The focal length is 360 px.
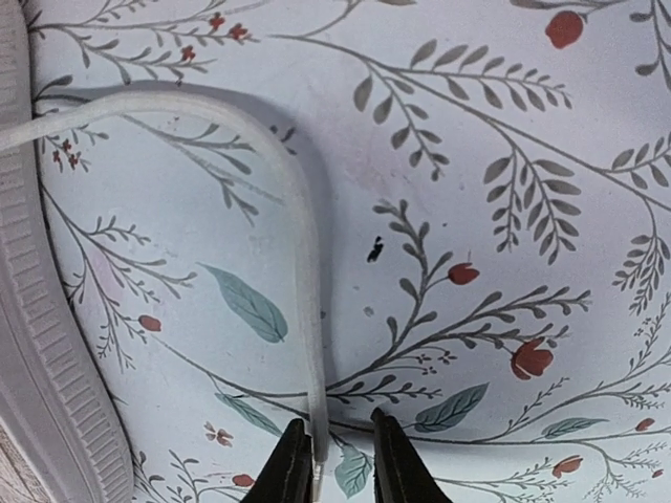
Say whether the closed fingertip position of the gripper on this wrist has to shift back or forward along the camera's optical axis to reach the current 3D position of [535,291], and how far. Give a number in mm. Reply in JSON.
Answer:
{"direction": "back", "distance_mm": 19}

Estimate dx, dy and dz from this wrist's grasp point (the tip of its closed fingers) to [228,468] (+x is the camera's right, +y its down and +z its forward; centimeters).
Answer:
(-4.2, 2.9, 1.7)

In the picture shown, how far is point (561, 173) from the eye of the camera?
6.6 centimetres

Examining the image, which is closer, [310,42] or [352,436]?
[310,42]

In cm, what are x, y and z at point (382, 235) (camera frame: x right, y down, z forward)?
(1.0, -0.3, 7.6)

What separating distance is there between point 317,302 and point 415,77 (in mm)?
54

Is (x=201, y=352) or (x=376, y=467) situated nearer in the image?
(x=376, y=467)

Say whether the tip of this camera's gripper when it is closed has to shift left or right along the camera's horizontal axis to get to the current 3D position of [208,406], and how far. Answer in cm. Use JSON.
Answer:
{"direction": "left", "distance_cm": 4.2}

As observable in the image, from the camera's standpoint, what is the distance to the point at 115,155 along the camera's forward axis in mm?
80

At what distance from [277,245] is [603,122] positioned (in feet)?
0.263

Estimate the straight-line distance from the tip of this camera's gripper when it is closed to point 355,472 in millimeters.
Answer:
21

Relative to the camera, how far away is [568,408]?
0.273ft

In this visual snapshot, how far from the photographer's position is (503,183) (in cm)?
6.9

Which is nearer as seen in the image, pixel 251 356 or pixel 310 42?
pixel 310 42

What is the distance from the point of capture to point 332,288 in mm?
82

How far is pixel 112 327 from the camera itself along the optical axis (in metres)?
0.098

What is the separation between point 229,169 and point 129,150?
0.030m

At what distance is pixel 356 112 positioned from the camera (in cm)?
6.9

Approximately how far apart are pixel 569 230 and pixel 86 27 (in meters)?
0.136

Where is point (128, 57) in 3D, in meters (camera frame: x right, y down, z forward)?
(-0.053, -0.049, 0.071)

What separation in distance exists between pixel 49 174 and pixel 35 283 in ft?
0.113

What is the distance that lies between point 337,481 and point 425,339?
0.065 meters

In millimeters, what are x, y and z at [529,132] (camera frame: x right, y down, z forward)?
(40, -24, 65)

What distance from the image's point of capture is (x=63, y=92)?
76 millimetres

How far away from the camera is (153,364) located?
0.099m
